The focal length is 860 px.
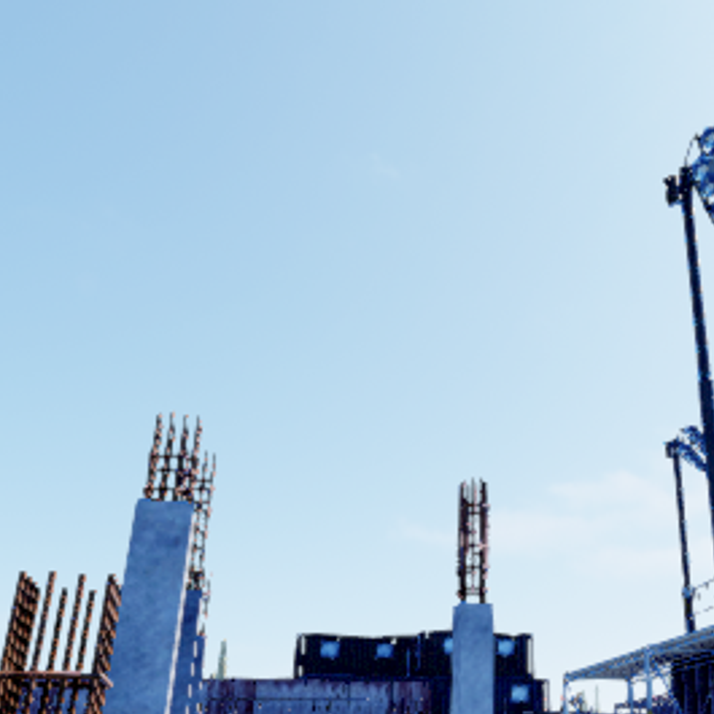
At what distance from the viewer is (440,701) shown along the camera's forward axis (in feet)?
132

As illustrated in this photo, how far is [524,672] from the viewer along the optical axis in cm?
4358

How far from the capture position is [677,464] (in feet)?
113

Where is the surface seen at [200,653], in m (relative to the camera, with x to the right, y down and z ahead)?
(-3.14, 6.45, 19.18)

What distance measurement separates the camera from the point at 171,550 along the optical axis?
10.2 meters

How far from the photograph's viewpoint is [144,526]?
33.7 ft

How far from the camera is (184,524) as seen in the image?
10344mm

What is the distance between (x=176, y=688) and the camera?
14187mm

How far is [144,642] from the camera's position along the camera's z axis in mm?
9727

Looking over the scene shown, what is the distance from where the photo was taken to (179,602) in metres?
9.95
